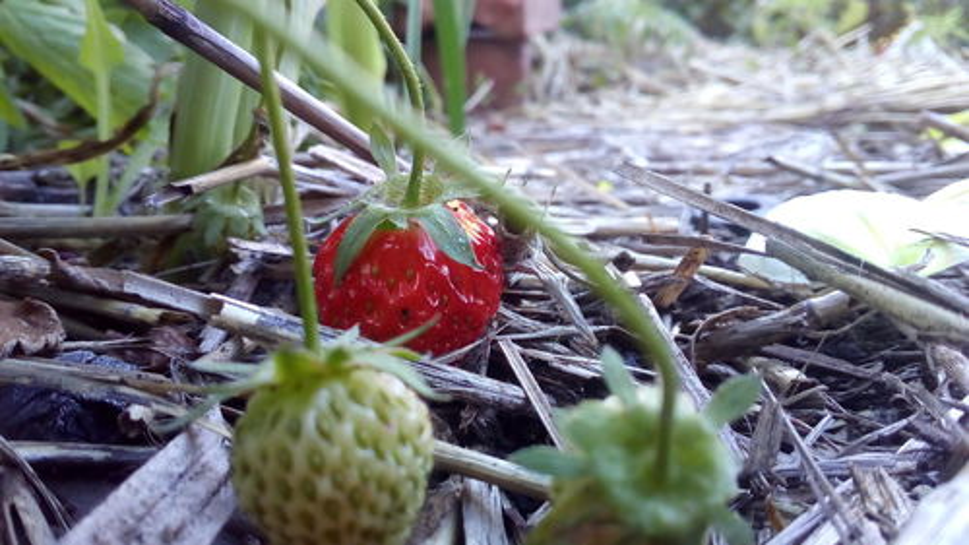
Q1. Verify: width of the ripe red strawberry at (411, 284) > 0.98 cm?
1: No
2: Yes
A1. 2

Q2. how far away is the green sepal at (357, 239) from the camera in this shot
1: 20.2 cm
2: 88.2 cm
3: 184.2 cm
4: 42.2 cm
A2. 1

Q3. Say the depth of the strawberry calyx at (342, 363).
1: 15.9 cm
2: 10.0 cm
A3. 1

